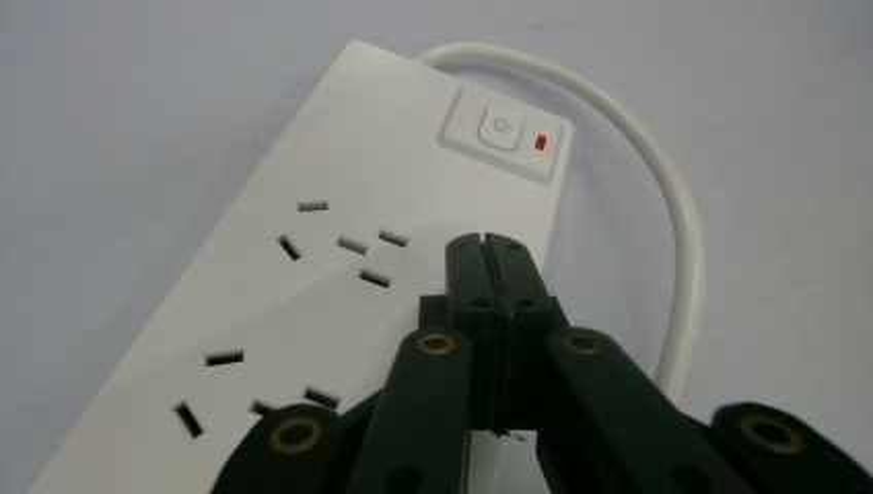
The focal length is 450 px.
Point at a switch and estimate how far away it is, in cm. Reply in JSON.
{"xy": [501, 126], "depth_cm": 14.5}
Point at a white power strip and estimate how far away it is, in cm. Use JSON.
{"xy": [412, 159], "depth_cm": 13.4}
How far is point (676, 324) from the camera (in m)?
0.107
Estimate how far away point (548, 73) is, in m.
0.184
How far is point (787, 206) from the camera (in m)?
0.191
